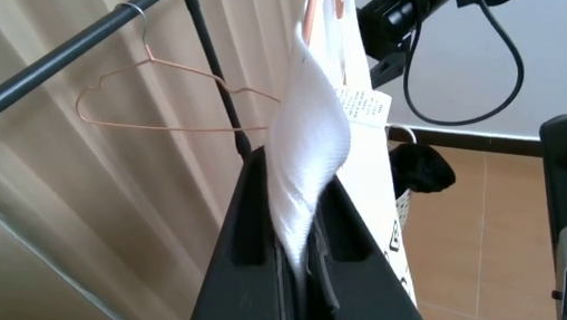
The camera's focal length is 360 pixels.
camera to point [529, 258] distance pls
1.33 meters

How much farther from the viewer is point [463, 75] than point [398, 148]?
0.24 meters

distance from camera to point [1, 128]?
0.55 meters

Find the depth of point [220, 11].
1.02 meters

